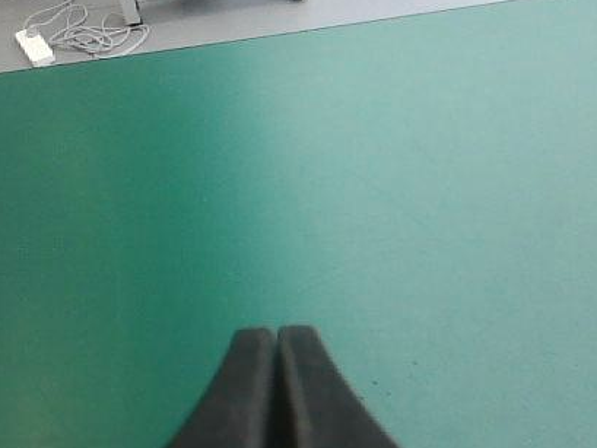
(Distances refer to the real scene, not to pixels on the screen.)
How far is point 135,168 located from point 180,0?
1.785 m

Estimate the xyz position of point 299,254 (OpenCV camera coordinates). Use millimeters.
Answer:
(1, 22, 531)

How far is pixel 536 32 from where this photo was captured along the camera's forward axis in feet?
2.318

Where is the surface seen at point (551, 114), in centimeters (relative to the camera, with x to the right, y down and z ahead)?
(21.2, -9.3, 61.7)

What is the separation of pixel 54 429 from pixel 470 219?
0.320 m

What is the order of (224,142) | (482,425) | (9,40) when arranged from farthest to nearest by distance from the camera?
(9,40) → (224,142) → (482,425)

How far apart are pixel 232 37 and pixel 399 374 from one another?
1.783m

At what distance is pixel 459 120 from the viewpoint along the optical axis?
24.48 inches

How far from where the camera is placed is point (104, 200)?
1.933 ft

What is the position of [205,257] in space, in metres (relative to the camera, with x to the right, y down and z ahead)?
(-0.070, 0.025, 0.536)

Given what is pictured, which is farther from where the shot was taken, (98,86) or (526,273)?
(98,86)

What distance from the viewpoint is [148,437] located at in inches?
17.26

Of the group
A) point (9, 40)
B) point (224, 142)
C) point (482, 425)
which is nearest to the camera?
point (482, 425)

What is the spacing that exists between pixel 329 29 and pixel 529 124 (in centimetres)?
24.5

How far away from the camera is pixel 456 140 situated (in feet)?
1.981

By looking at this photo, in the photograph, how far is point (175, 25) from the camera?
2.157 meters

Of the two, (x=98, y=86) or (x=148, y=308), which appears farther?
(x=98, y=86)

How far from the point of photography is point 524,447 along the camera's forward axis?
16.40 inches

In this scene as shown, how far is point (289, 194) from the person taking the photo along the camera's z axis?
0.577m

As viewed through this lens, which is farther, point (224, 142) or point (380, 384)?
point (224, 142)

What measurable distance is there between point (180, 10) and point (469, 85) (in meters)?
1.731

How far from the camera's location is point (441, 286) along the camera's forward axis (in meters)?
0.500

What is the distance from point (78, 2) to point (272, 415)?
7.999 ft
